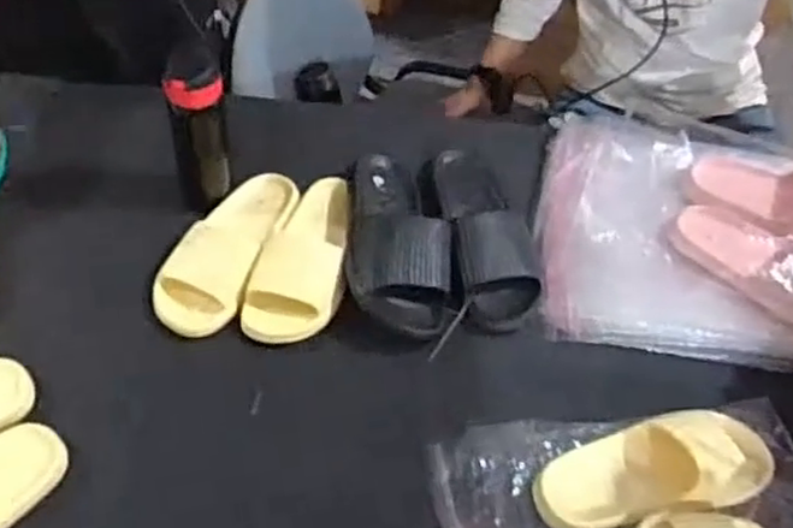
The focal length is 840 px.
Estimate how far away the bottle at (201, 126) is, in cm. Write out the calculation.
Endpoints: (184, 42), (215, 205)
Physical size: about 18.8 cm
Size in the image = sqrt((215 - 184)^2 + (205 - 42)^2) = 166 px
Distance = focal length * physical size / size in the image = 840 * 18.8 / 166 = 95.1 cm
